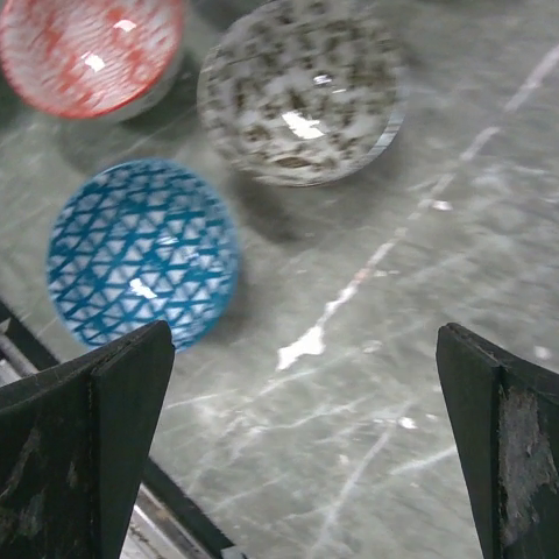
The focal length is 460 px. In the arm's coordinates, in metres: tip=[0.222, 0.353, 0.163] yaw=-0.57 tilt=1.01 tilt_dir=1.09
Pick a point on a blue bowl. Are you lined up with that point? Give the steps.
Blue bowl: at (144, 247)
Spot straight below the gripper: (347, 330)
Offset right in the picture ≈ -0.135 m
Offset up in the picture ≈ 0.053 m
Picture right, in the arm's axes = (cos(yaw), sin(yaw)) = (cos(-0.57), sin(-0.57)) = (0.842, -0.540)
Picture up, in the arm's axes = (-sin(yaw), cos(yaw)) = (0.540, 0.842)
Move = offset right × picture right + offset up × picture up = -0.135 × (0.842, -0.540) + 0.053 × (0.540, 0.842) = (-0.085, 0.118) m
Target = tip + move = (0.222, 0.353) + (-0.085, 0.118) = (0.137, 0.471) m
Distance to move = √((-0.085)² + 0.118²) = 0.145 m
Lined up (within 0.02 m)? 0.145 ≥ 0.02, so no
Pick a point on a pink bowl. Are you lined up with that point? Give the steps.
Pink bowl: at (80, 58)
Spot straight below the gripper: (347, 330)
Offset right in the picture ≈ -0.190 m
Offset up in the picture ≈ 0.191 m
Picture right, in the arm's axes = (cos(yaw), sin(yaw)) = (cos(-0.57), sin(-0.57)) = (0.842, -0.540)
Picture up, in the arm's axes = (-sin(yaw), cos(yaw)) = (0.540, 0.842)
Move = offset right × picture right + offset up × picture up = -0.190 × (0.842, -0.540) + 0.191 × (0.540, 0.842) = (-0.057, 0.263) m
Target = tip + move = (0.222, 0.353) + (-0.057, 0.263) = (0.165, 0.616) m
Distance to move = √((-0.057)² + 0.263²) = 0.269 m
Lined up (within 0.02 m)? 0.269 ≥ 0.02, so no
